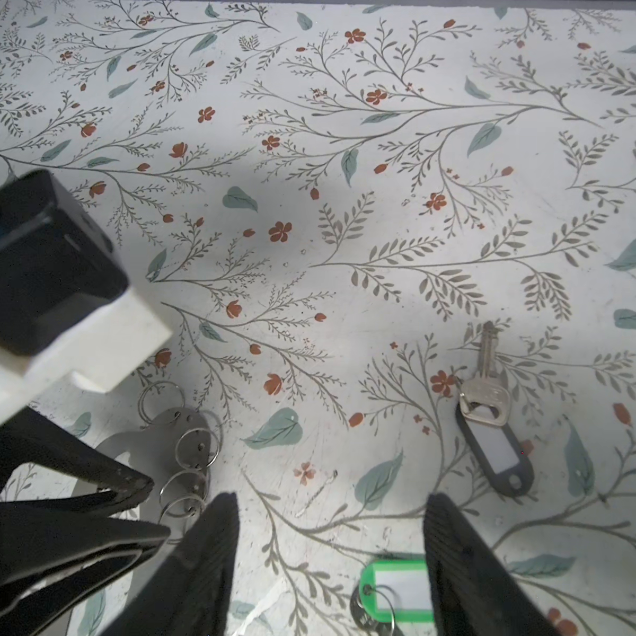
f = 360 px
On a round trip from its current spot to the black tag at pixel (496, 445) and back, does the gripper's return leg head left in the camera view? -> yes
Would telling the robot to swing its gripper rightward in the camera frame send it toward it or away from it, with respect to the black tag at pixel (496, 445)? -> toward it
